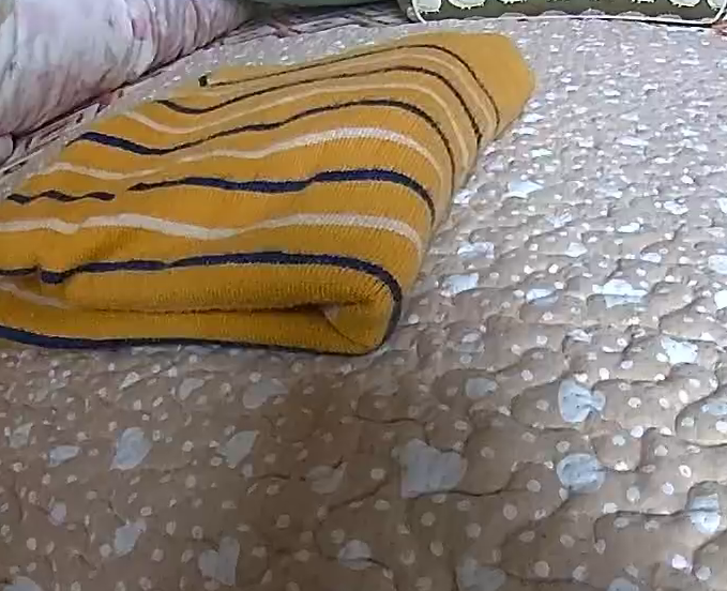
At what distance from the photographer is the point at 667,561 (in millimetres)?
129

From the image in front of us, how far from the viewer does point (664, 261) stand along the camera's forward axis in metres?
0.237

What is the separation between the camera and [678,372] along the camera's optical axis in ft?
0.597

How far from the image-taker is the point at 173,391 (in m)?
0.217

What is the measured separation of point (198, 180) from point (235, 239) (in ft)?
0.135

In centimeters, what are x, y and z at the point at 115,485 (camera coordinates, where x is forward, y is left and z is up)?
(18.2, 7.6, -5.1)

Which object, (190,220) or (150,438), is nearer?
(150,438)

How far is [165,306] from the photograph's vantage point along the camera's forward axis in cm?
23.0

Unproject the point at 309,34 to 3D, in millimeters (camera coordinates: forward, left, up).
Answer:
(801, 84, 337)

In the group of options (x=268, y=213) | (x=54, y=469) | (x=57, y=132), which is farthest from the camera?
(x=57, y=132)

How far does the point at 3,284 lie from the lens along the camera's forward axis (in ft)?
0.888

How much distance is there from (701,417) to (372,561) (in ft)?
0.326

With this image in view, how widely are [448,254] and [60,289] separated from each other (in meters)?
0.157

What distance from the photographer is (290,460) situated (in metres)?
0.175

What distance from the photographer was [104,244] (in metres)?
0.243

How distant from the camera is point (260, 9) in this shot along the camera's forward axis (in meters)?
1.141

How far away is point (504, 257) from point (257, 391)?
106 mm

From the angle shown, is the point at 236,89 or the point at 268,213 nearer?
the point at 268,213

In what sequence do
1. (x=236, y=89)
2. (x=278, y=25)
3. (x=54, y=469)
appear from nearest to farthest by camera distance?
(x=54, y=469) → (x=236, y=89) → (x=278, y=25)

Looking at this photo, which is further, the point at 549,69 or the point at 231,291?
the point at 549,69

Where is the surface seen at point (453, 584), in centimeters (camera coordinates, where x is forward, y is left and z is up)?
(13.6, -1.9, -6.4)

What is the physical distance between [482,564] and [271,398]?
0.290ft

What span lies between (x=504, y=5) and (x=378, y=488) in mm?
749
